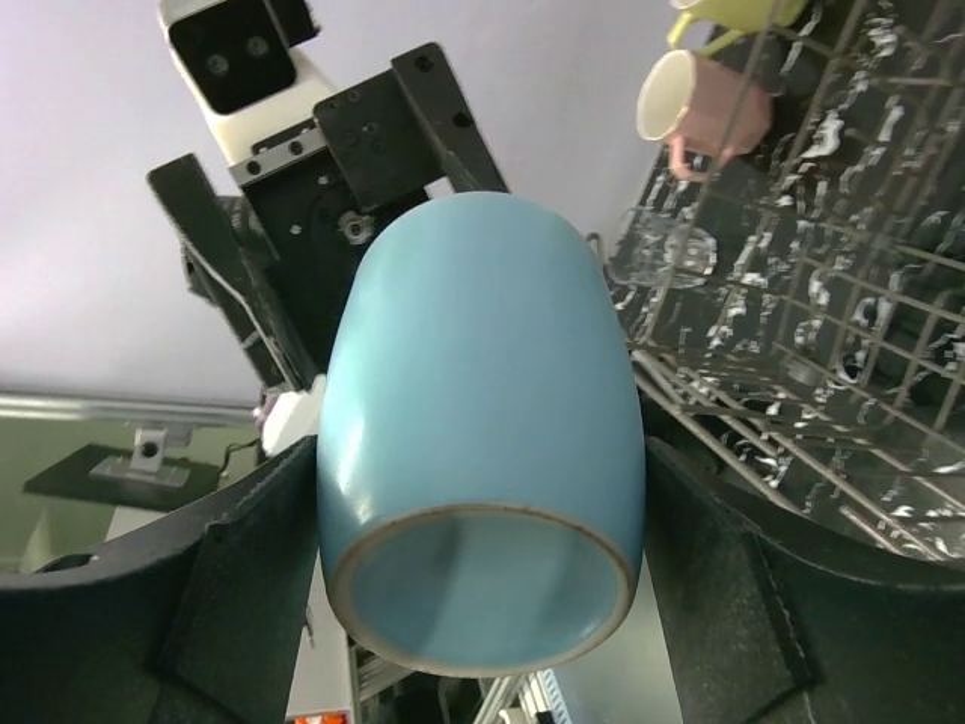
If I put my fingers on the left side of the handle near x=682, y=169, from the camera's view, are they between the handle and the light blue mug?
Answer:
yes
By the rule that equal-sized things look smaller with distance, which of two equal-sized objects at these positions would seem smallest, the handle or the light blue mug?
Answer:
the handle
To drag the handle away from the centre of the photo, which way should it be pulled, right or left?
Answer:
right
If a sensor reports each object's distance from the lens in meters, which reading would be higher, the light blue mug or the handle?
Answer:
the handle
